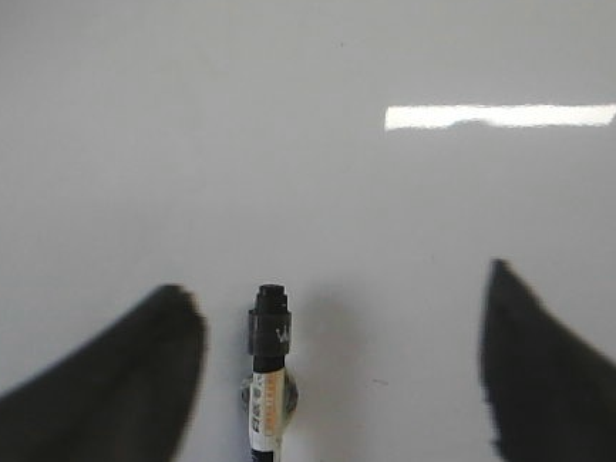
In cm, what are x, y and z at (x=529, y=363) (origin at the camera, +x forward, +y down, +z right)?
(10.1, 1.9, 3.2)

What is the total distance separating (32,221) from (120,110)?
0.075m

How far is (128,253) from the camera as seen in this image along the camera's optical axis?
381 mm

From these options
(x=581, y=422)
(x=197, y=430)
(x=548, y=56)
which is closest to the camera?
(x=581, y=422)

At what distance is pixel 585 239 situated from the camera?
36.8 centimetres

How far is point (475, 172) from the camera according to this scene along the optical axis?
368 millimetres

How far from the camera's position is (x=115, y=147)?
376mm

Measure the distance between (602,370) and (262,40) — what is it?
30.7cm

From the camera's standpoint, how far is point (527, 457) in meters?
0.102

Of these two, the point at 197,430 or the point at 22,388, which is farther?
the point at 197,430

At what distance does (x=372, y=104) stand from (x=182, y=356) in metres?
0.274

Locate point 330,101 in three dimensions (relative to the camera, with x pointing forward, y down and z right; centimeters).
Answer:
(36.8, -6.9, 1.2)

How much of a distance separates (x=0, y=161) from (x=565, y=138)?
30.0 cm

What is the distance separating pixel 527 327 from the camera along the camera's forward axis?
104 mm

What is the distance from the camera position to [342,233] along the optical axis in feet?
1.229

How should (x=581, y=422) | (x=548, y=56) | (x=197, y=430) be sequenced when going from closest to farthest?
(x=581, y=422) < (x=548, y=56) < (x=197, y=430)

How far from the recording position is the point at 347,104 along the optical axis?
36.8 centimetres

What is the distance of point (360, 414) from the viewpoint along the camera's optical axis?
38.4 cm

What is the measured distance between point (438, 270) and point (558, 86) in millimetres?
117

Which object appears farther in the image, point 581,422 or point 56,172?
point 56,172

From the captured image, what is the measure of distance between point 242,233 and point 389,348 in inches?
3.94

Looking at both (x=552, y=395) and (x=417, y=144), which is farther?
(x=417, y=144)

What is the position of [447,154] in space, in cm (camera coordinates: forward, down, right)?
(36.8, -4.1, 7.5)
